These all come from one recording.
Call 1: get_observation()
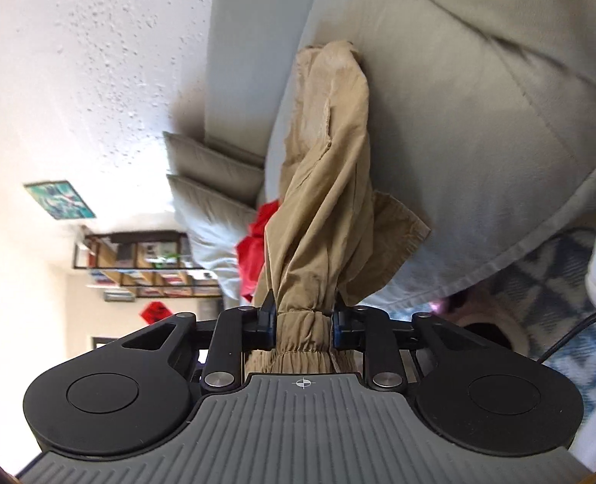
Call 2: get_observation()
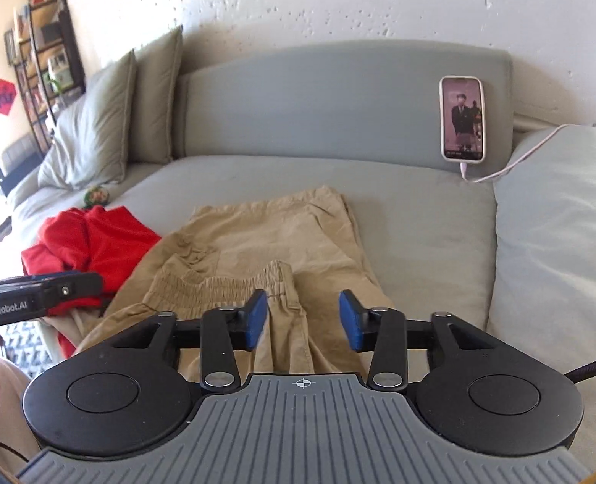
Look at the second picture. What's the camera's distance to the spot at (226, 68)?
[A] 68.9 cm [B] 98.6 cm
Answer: [A]
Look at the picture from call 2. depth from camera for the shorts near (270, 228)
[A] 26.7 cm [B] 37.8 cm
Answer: [B]
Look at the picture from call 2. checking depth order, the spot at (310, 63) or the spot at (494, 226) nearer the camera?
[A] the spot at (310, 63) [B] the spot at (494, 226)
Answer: [B]
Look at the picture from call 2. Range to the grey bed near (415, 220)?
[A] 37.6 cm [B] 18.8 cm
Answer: [A]
